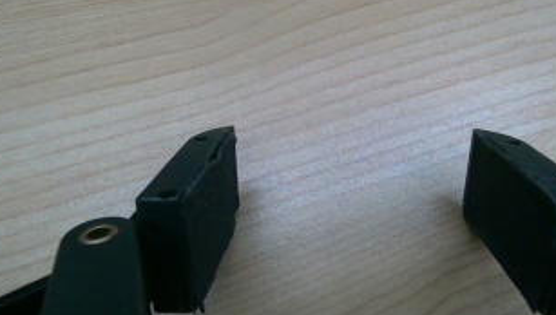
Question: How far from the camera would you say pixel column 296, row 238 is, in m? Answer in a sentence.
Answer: Pixel column 296, row 238 lies at roughly 0.104 meters from the camera.

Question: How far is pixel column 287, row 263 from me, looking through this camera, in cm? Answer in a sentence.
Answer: The estimated depth of pixel column 287, row 263 from the camera is 10.2 centimeters.

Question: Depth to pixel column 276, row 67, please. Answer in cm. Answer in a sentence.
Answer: Pixel column 276, row 67 appears at a camera distance of 13.0 centimeters.

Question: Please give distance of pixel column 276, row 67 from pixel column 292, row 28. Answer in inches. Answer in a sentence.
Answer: The distance from pixel column 276, row 67 to pixel column 292, row 28 is 0.7 inches.

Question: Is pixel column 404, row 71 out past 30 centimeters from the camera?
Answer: Nope

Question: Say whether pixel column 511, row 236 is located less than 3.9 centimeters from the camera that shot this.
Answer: Nope

